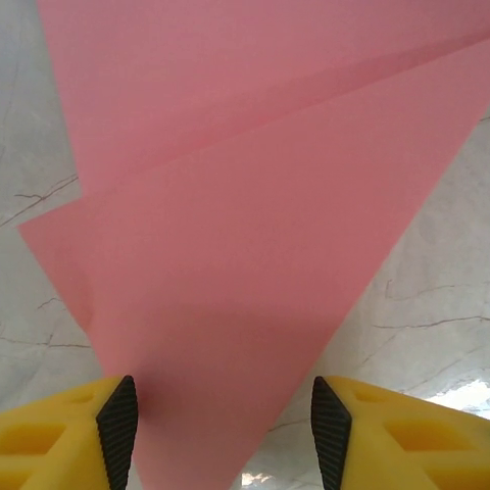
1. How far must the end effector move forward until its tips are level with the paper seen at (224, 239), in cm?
2.8 cm.
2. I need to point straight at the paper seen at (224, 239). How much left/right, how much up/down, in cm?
0.0 cm to the right, 2.7 cm up.
